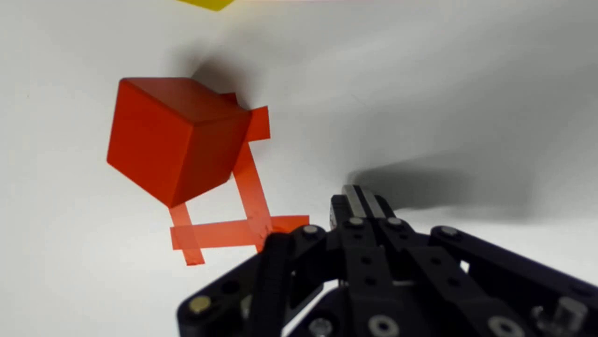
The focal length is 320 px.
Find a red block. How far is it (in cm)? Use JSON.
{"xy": [179, 127], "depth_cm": 14.5}
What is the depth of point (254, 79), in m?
0.181
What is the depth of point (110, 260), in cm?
28.4
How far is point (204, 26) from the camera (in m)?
0.186
